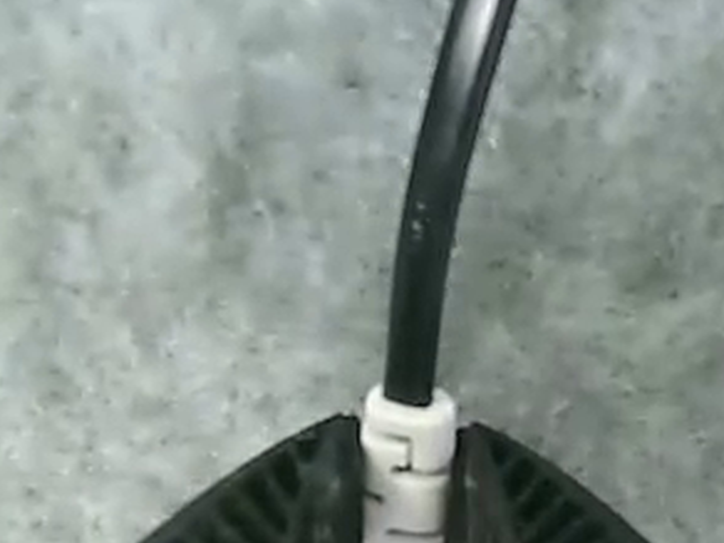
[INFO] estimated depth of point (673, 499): 13.4 centimetres
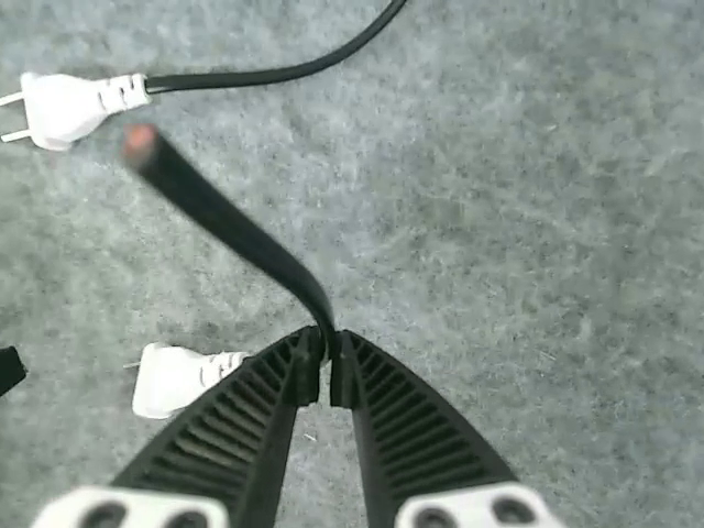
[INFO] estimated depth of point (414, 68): 16.4 centimetres
